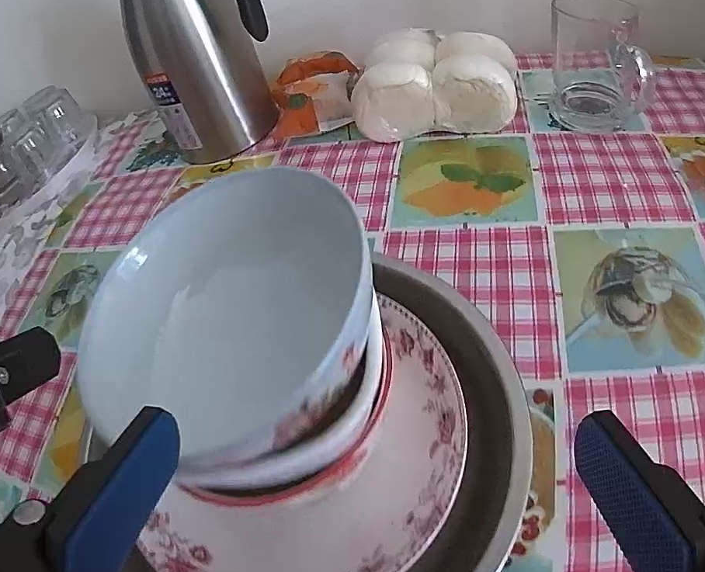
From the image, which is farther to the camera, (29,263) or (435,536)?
(29,263)

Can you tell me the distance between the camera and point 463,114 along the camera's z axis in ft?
1.302

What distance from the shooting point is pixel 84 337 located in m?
0.161

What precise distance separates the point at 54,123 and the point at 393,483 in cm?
67.8

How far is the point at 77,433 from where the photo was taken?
12.14 inches

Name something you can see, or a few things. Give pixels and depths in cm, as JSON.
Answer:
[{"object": "pale blue bowl", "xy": [224, 313], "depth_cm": 17.7}, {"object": "metal basin", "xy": [489, 422], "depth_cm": 19.4}, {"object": "floral plate", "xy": [418, 507], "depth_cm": 19.2}]

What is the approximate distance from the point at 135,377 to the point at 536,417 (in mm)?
204

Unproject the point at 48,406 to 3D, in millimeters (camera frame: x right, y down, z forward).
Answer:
(-254, 102, 332)

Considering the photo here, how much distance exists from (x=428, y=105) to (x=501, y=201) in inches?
4.47

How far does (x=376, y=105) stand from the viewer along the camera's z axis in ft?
1.308

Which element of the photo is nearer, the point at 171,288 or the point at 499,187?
the point at 171,288

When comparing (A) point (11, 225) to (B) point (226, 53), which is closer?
(B) point (226, 53)

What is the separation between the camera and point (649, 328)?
0.256 m

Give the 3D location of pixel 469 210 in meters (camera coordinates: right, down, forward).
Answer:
(0.089, -0.057, 0.354)

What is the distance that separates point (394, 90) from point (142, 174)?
0.322 m

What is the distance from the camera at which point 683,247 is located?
282mm

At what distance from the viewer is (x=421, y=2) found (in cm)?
51.0

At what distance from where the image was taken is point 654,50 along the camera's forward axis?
476mm
